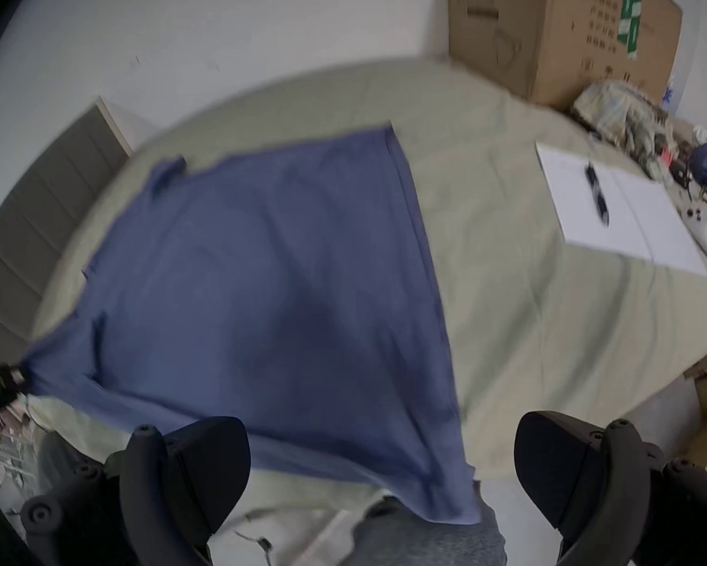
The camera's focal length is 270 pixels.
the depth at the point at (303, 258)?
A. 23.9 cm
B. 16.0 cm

A. 23.9 cm

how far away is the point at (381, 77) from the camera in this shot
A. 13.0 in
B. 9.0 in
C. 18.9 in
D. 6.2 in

C. 18.9 in

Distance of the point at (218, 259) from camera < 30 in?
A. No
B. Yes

B. Yes

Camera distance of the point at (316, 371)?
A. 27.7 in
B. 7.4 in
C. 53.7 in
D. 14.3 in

B. 7.4 in

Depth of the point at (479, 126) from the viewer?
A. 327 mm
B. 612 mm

A. 327 mm

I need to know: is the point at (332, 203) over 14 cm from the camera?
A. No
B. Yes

B. Yes

